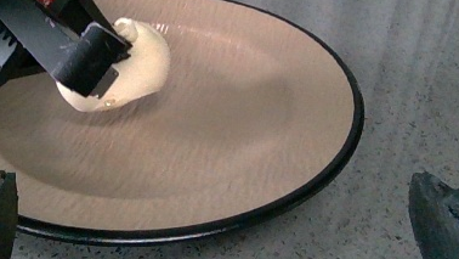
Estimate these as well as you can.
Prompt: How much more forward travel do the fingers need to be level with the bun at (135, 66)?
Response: Depth-wise, along the approach, the bun at (135, 66) lies in front of the fingers by 12.6 centimeters.

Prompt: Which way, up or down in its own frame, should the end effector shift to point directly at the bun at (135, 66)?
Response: To aim directly at the bun at (135, 66), the end effector must shift, in its own frame, down.

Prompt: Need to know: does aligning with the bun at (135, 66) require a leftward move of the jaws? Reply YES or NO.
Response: YES.

